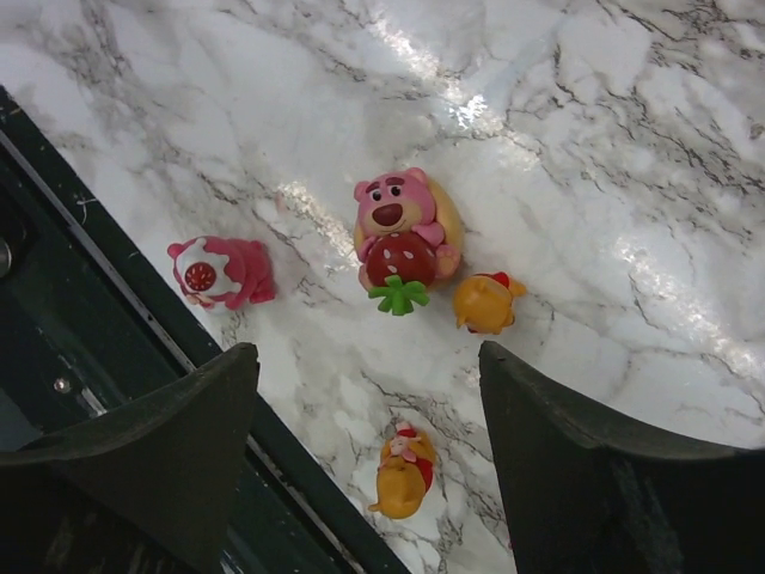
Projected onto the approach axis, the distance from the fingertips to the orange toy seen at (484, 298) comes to 4.3 centimeters.
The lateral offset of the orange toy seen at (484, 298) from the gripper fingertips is 4.8 centimeters right.
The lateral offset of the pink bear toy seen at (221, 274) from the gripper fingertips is 7.2 centimeters left.
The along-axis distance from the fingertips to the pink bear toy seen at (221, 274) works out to 6.9 centimeters.
